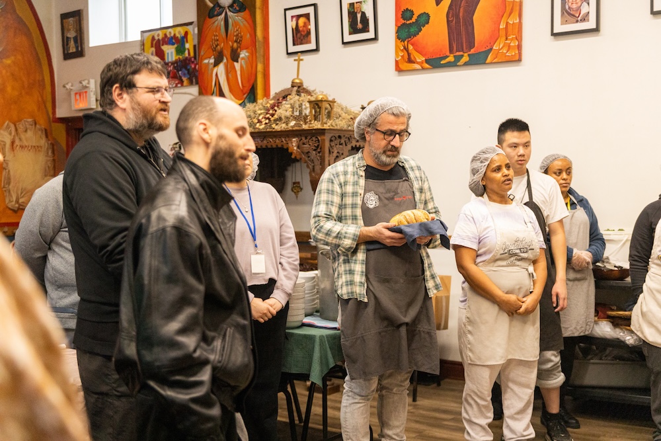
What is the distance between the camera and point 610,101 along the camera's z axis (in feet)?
16.7

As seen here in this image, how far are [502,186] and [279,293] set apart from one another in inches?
54.5

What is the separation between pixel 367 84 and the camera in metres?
6.12

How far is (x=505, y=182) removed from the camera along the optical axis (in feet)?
12.1

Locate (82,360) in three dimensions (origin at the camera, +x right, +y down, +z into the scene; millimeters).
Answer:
(-826, 466, 2193)

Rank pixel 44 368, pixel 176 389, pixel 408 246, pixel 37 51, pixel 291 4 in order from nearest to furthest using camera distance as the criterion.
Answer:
1. pixel 44 368
2. pixel 176 389
3. pixel 408 246
4. pixel 291 4
5. pixel 37 51

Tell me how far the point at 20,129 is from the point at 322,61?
415 cm

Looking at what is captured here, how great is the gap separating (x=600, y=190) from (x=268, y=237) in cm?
296

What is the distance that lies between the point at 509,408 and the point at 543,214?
1.18 meters

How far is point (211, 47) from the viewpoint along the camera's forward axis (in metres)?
7.20

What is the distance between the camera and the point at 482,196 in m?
3.83

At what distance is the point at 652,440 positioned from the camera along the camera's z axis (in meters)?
4.17

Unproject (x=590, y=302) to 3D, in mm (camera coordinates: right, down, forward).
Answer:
(1749, 551, 4430)

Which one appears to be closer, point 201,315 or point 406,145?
point 201,315

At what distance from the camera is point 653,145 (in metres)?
4.93

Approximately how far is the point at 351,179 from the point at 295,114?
2.47 m

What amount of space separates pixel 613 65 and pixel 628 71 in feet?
0.38

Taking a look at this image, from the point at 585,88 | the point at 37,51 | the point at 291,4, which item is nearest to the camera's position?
the point at 585,88

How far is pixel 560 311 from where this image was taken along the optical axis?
4.14 meters

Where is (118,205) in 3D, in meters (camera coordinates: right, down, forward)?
(-0.67, -0.05, 2.09)

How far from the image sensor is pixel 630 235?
16.3ft

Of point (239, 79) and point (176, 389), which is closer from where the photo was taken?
point (176, 389)

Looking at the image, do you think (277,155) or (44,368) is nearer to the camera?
(44,368)
